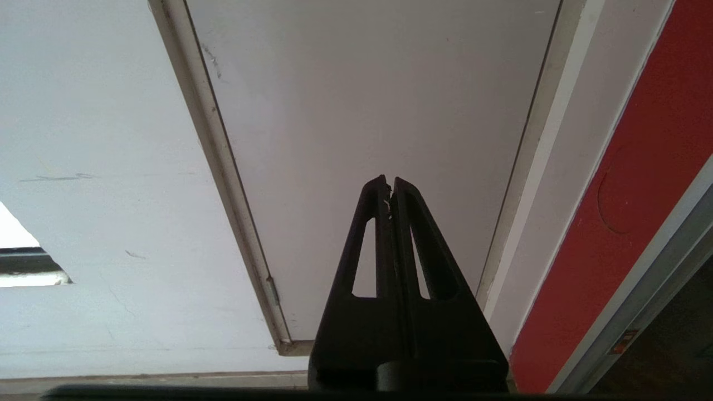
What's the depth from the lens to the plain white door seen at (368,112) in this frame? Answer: 23.2 inches
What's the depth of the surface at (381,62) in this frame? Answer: 21.3 inches
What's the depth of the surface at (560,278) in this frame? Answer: 29.0 inches
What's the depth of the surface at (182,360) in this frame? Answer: 42.0 inches
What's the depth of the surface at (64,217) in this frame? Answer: 27.4 inches
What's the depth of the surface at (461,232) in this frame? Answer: 30.4 inches
